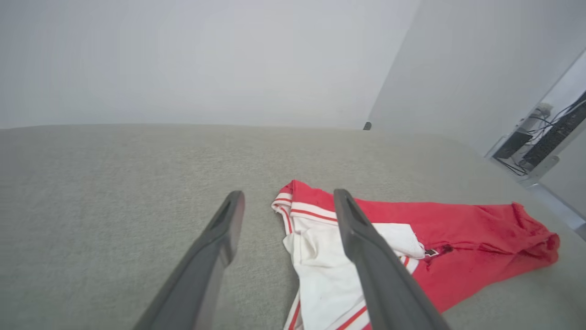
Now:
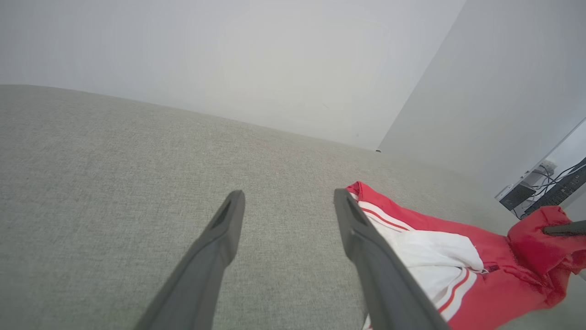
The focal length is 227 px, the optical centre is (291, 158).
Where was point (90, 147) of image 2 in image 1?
[79, 194]
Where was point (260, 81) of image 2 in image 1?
[237, 76]
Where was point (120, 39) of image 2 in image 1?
[85, 59]
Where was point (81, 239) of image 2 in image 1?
[89, 291]
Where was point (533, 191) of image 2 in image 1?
[529, 136]
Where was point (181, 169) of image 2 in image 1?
[169, 199]
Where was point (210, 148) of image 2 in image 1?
[194, 168]
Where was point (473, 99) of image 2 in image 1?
[460, 55]
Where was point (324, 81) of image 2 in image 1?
[303, 64]
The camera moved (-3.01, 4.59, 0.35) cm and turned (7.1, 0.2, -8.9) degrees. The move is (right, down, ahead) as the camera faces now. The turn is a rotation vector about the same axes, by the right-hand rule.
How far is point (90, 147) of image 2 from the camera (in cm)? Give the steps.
In image 1: (79, 194)
Lens distortion: too large to triangulate
Estimated depth ~ 24.6 cm
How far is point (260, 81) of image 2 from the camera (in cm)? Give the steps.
In image 1: (237, 76)
Lens distortion: small
Corrected for the turn = (237, 76) rotated by (-7.1, -0.2, 8.9) degrees = (249, 99)
Disparity in y = 99 - 81 = 18 px
Pixels from centre = 99 - 158 = -59 px
Depth = (focal length * move down - pixels from centre * move ahead) / disparity = (227 * 4.59 - (-59) * 0.35) / 18 = (1041.93 - (-20.65)) / 18 = 1062.58 / 18 = 59.0 cm
